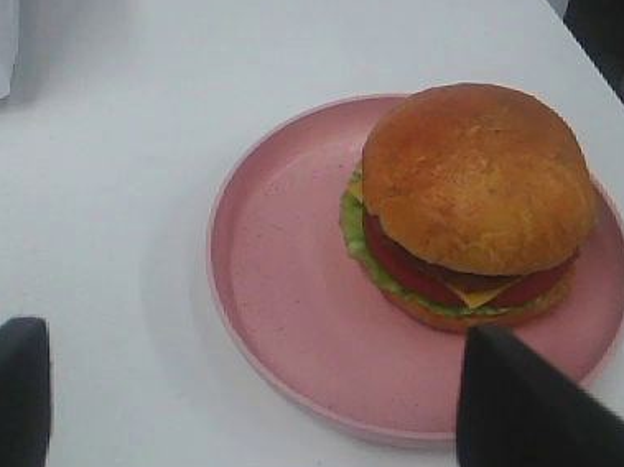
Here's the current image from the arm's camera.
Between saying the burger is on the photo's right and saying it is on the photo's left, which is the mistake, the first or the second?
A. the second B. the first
A

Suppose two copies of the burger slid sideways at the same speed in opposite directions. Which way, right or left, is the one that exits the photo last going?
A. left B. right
A

